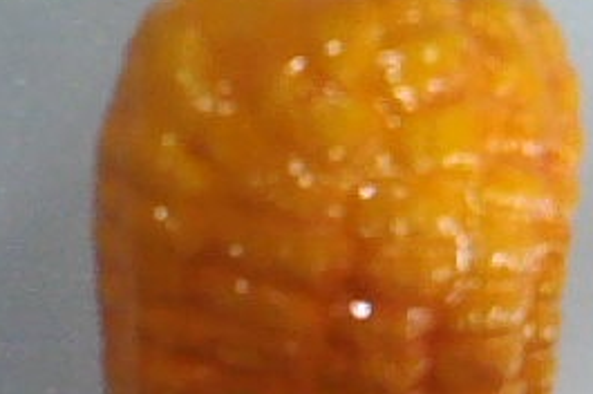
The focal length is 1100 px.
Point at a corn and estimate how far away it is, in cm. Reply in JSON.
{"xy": [339, 157], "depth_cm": 8.4}
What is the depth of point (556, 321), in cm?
9.6
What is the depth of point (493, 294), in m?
0.088
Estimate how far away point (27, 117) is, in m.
0.128
